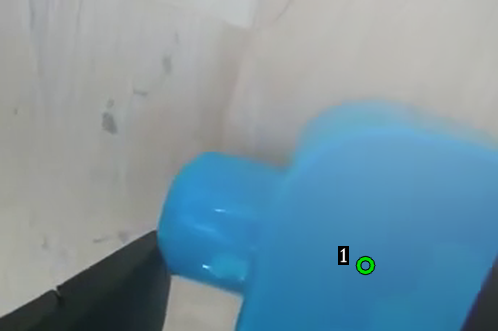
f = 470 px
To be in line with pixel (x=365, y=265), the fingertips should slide 0.3 inches right.
